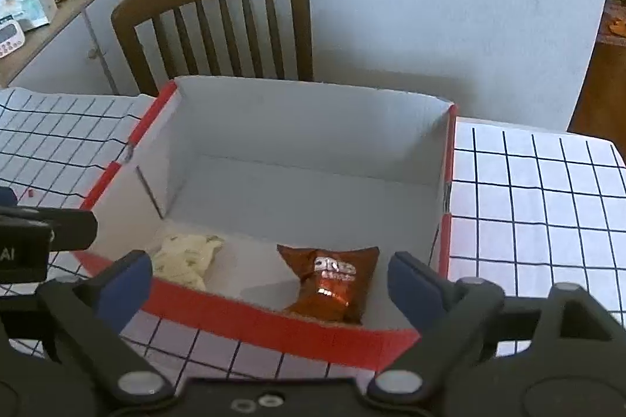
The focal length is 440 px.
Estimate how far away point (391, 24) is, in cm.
111.3
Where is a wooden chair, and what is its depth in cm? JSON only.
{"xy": [222, 20], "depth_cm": 101.2}
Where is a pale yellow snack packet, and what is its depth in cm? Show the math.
Location: (188, 257)
Edge pixels: (156, 248), (212, 265)
Apparent size = sqrt((212 - 156)**2 + (265 - 248)**2) = 59 px
Actual size ~ 5.1 cm
Depth = focal length * actual size / apparent size = 440 * 5.1 / 59 = 38.0 cm
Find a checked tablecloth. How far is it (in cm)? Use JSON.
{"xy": [544, 201], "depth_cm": 39.2}
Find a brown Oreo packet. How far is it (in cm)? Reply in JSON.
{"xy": [327, 275], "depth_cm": 32.0}
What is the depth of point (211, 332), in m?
0.349
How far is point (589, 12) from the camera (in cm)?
90.5
